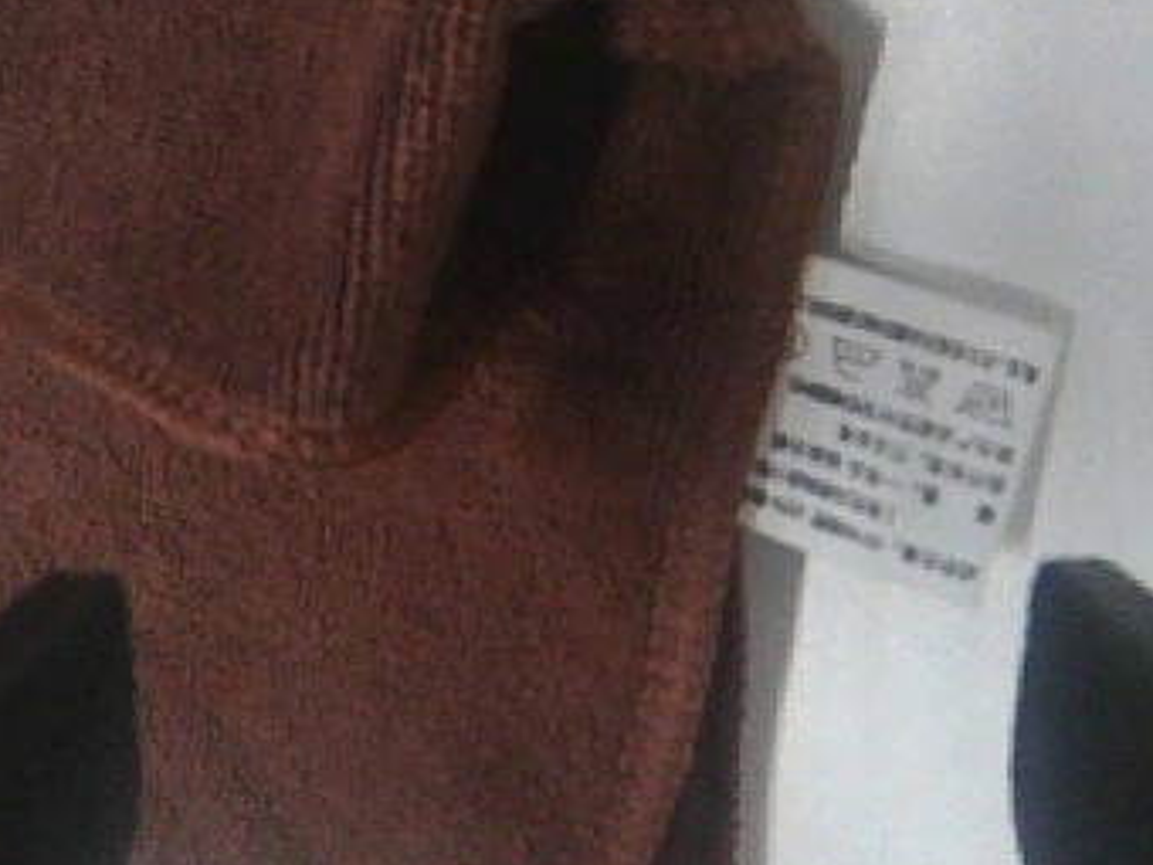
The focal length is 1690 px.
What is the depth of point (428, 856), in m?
0.163
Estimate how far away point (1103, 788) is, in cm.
10.4
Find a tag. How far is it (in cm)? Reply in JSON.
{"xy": [910, 408], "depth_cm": 14.8}
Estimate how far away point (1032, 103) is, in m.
0.139
